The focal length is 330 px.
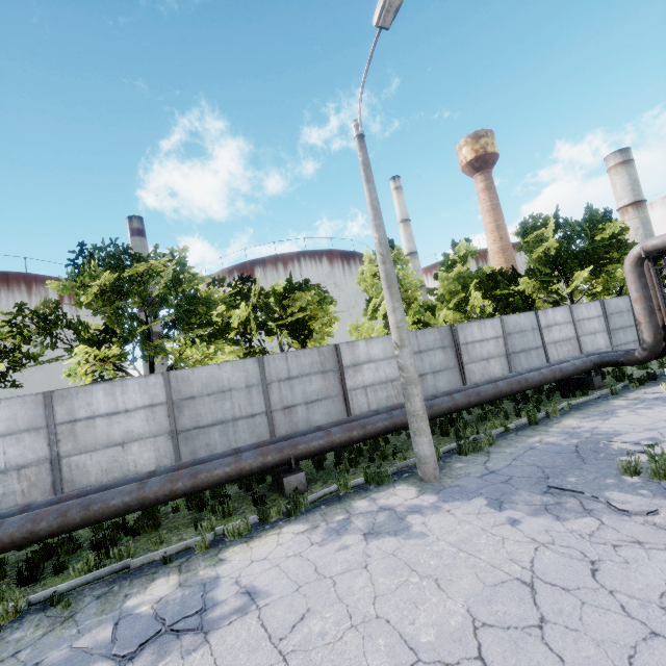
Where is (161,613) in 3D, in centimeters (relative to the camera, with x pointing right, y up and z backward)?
(-243, -399, -473)

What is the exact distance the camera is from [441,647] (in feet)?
11.3

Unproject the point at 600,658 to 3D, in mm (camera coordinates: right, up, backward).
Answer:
(2438, -2958, -3029)

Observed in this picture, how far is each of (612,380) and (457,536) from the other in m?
14.1

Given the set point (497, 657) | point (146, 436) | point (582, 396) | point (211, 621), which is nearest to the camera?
point (497, 657)

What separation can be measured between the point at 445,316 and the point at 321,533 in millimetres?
17756

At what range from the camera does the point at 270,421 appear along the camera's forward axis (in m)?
11.1

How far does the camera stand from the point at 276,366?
1148cm

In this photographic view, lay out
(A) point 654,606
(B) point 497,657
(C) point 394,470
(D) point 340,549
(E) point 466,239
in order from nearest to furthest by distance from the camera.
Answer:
(B) point 497,657 < (A) point 654,606 < (D) point 340,549 < (C) point 394,470 < (E) point 466,239

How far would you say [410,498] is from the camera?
693 cm

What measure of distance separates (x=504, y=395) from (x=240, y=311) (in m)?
10.3

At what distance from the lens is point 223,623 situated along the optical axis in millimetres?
4355

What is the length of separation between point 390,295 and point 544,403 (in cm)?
916

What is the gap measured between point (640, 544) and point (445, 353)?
10486 millimetres

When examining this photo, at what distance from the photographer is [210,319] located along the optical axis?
11.9 metres

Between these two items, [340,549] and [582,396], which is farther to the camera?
[582,396]

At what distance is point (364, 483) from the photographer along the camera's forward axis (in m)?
8.20

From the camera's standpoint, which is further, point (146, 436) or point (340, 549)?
point (146, 436)

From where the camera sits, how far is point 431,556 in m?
4.93

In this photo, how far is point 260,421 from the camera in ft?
36.3

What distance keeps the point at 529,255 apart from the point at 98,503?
23.7 m

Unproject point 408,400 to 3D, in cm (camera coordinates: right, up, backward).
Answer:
(177, -157, -780)

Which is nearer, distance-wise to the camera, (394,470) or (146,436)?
(394,470)
